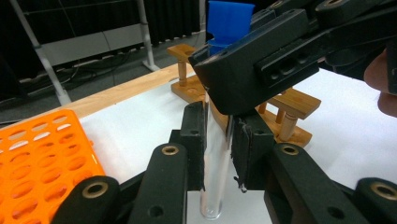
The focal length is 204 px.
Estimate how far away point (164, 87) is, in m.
0.404
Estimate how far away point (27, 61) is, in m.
1.686
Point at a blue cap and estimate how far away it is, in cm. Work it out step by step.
Position in the image: (228, 22)
Endpoints: (207, 27), (249, 30)
Size in the image = sqrt((249 - 207)^2 + (30 - 27)^2) = 42 px
Real size ≈ 1.5 cm
Depth = focal length * real size / size in the image = 204 * 1.5 / 42 = 7.3 cm
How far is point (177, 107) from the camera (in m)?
0.351
